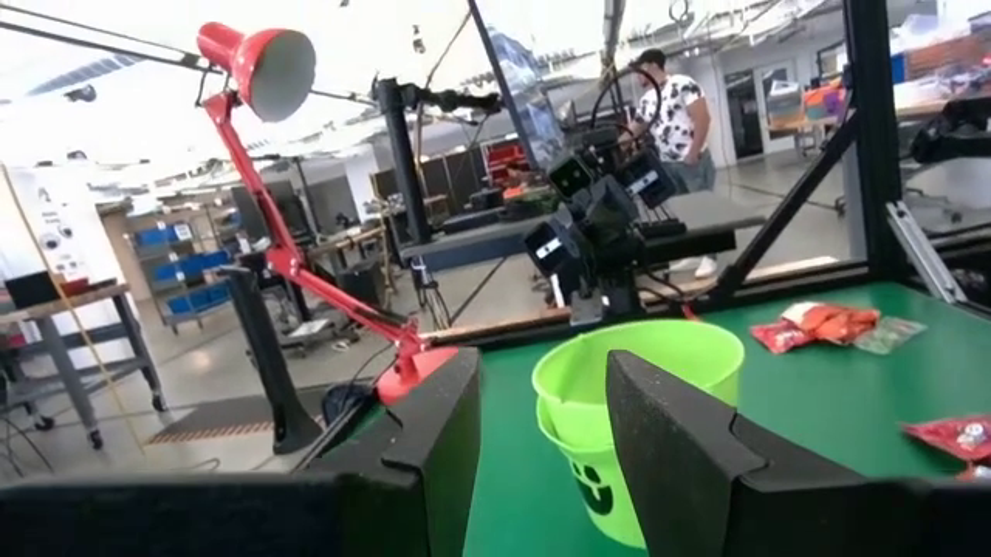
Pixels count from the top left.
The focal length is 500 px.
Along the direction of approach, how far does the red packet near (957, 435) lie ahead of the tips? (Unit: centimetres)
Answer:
About 19 centimetres, forward only.
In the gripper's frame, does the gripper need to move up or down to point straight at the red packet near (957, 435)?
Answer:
Go down.
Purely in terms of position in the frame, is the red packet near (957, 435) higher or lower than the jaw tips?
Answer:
In the frame, the red packet near (957, 435) appears lower than the jaw tips.
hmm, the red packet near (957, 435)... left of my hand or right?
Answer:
Should be right.
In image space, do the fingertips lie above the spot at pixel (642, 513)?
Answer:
Yes.
